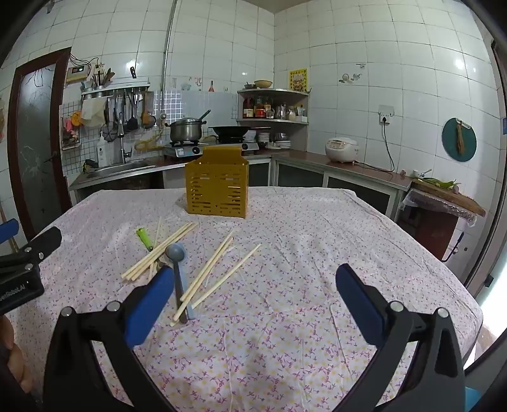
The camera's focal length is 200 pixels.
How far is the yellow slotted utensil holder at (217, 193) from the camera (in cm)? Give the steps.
Real size ~ 15.6 cm
Edge pixels: (185, 179), (248, 182)
Size in pixels = sqrt((248 - 185)**2 + (182 - 179)**2) = 63 px
Distance from the camera = focal length * real size / size in pixels = 200 * 15.6 / 63 = 49.5 cm
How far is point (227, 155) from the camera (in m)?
0.508
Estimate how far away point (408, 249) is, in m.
0.338
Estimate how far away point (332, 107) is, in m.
1.633
